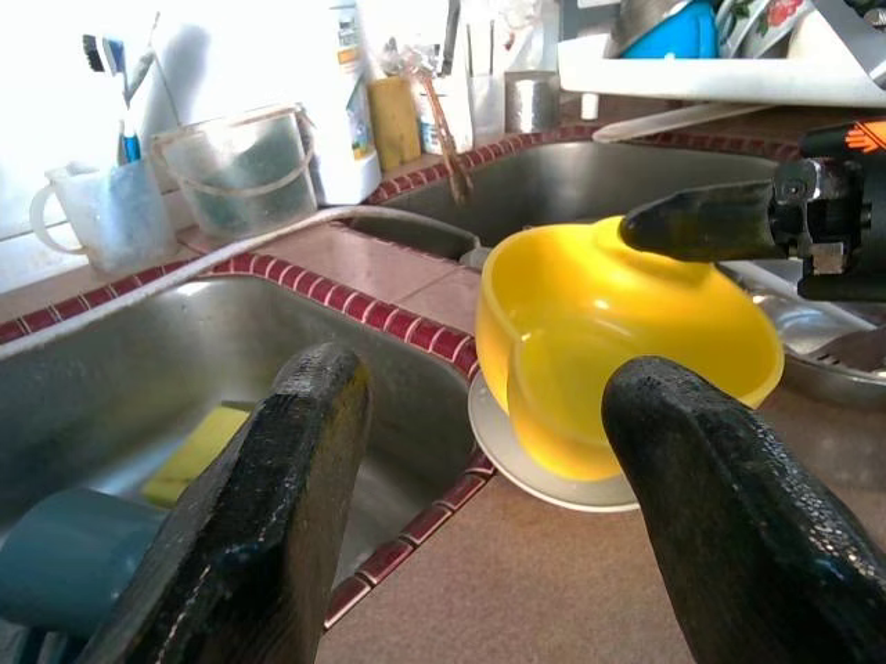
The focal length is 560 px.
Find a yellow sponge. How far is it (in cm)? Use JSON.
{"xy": [219, 425], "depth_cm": 45.5}
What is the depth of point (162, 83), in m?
0.467
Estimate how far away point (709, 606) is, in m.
0.069
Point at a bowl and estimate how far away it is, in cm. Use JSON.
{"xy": [576, 303], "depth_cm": 25.8}
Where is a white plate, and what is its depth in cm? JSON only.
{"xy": [490, 443], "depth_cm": 22.0}
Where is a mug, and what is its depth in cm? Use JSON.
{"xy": [112, 206], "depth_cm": 40.6}
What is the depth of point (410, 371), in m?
0.336
